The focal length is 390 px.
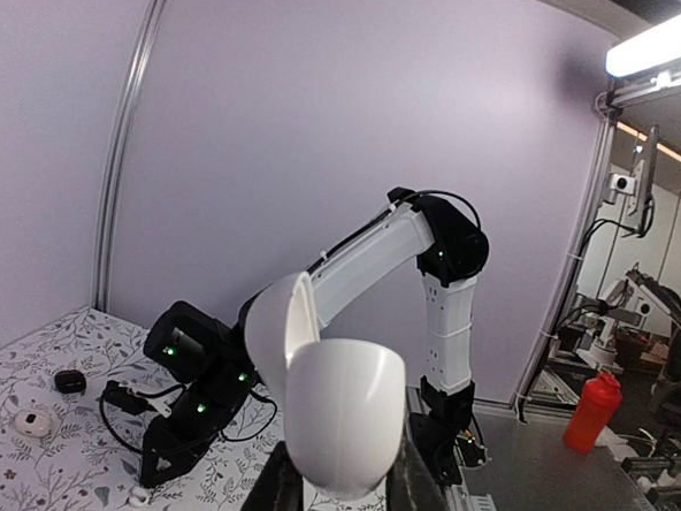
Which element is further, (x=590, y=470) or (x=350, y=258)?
(x=590, y=470)

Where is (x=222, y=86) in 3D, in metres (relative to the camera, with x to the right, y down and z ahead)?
(-0.244, -0.349, 0.737)

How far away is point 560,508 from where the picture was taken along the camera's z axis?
0.48 metres

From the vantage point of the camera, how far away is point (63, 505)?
303mm

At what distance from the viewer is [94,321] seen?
73.0cm

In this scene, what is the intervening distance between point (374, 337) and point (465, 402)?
29.3 cm

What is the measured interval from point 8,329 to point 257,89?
0.67 meters

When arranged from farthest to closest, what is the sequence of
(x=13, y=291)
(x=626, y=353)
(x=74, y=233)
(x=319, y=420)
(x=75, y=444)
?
(x=626, y=353) → (x=74, y=233) → (x=13, y=291) → (x=75, y=444) → (x=319, y=420)

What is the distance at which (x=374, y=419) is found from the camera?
0.07m

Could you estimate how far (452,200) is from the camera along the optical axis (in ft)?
2.46

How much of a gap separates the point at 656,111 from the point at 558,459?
0.70 metres

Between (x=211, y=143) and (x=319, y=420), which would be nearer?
(x=319, y=420)

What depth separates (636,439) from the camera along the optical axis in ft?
6.96

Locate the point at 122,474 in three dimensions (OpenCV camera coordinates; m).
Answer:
(-0.275, 0.275, 0.388)

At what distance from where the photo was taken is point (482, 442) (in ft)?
2.15

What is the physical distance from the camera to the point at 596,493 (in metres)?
0.52

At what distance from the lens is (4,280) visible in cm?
50.8

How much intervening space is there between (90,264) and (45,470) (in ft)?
1.81

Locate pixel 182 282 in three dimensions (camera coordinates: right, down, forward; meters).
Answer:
(-0.349, 0.059, 0.817)

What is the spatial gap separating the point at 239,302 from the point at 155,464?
0.46 m

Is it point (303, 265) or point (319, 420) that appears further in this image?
point (303, 265)

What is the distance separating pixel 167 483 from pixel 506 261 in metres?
0.72

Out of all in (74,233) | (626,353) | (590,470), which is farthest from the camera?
(626,353)
